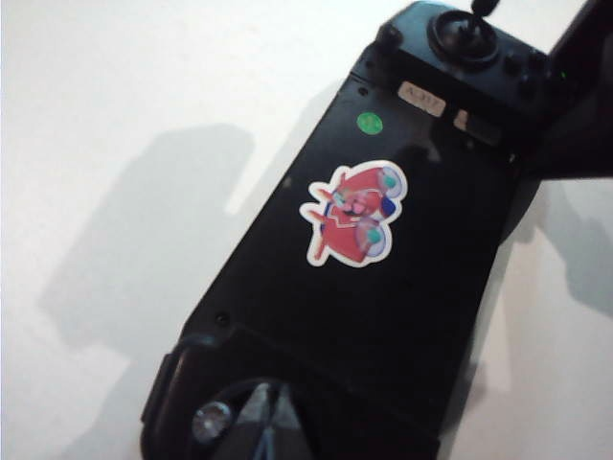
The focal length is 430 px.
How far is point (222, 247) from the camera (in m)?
0.165
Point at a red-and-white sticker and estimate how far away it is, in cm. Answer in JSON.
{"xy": [350, 214], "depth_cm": 15.0}
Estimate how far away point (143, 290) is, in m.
0.151
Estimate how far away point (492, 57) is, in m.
0.179
